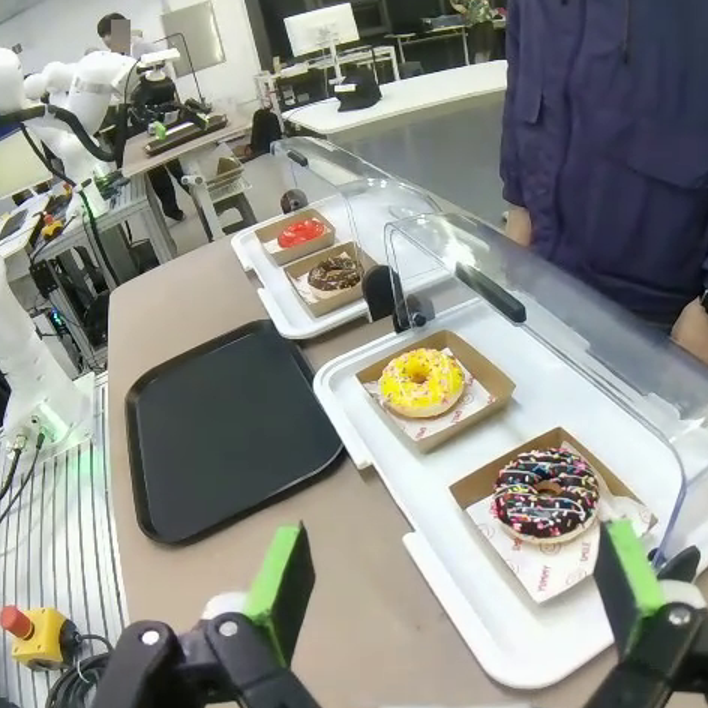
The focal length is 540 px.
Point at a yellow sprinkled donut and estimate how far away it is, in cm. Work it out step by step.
Pixel: (423, 381)
Endpoints: (380, 383), (464, 383)
Apparent span = 464 − 380 = 84 px
Real span ≈ 9.2 cm
Depth = focal length × real span / apparent span = 540 × 9.2 / 84 = 59.1 cm
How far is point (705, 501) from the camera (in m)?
0.331
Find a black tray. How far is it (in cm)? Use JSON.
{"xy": [227, 422], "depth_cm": 64.2}
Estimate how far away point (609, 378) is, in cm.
34.0
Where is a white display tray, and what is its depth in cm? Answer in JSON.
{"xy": [527, 644], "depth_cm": 38.2}
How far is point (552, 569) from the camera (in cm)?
42.9
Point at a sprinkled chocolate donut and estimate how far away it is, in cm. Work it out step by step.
Pixel: (546, 491)
Endpoints: (494, 495), (597, 495)
Apparent span = 597 − 494 = 103 px
Real span ≈ 8.9 cm
Depth = focal length × real span / apparent span = 540 × 8.9 / 103 = 46.7 cm
